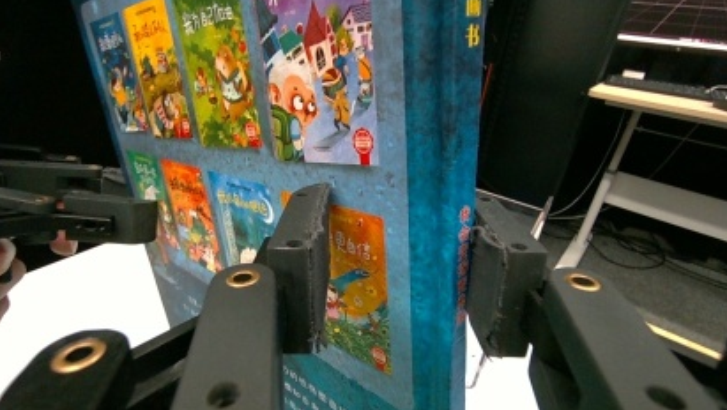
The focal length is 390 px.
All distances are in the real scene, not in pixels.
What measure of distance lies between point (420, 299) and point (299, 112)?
59 mm

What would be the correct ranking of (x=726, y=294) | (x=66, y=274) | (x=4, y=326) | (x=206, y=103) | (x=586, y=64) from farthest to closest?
(x=726, y=294)
(x=586, y=64)
(x=66, y=274)
(x=4, y=326)
(x=206, y=103)

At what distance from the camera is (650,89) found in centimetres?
132.1

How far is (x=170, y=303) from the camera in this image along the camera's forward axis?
10.41 inches

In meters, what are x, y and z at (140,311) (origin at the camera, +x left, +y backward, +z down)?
(0.228, -0.389, 0.110)

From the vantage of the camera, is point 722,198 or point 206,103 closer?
point 206,103

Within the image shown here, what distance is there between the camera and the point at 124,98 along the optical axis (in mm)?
211

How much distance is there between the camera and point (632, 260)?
174.9cm

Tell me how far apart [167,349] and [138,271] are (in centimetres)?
44.2

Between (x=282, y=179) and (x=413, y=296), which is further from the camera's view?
(x=282, y=179)

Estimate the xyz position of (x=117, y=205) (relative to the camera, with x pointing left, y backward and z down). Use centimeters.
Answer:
(12.1, -18.7, 0.0)

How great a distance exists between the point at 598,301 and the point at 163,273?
26.4 cm

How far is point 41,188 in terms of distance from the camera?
0.217 m

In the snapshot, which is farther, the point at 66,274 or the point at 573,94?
the point at 573,94

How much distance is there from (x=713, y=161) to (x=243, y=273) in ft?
6.345

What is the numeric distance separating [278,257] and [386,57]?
47mm

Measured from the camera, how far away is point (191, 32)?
0.146 metres

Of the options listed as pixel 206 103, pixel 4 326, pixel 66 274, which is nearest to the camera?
pixel 206 103

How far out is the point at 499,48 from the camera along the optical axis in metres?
1.851

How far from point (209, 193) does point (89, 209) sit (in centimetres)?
6.0

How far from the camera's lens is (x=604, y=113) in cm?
152.9

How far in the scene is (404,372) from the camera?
0.108 metres

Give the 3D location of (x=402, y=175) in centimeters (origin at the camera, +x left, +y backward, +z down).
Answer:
(-0.9, -8.6, -0.7)
